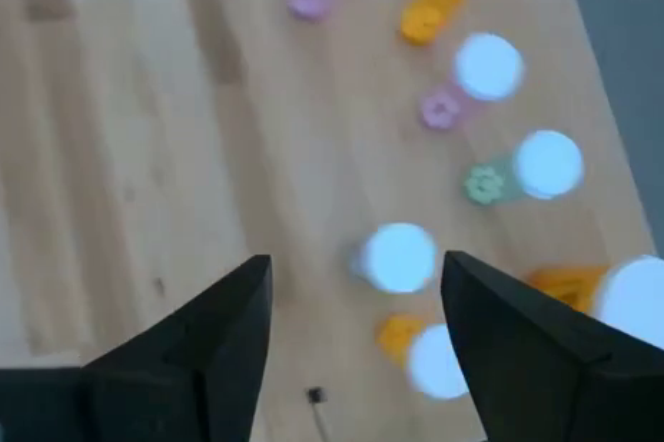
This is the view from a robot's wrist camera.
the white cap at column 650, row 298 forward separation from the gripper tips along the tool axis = 2.1 in
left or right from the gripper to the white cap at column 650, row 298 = right
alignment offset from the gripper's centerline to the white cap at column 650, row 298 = 4.6 in right and 1.7 in down
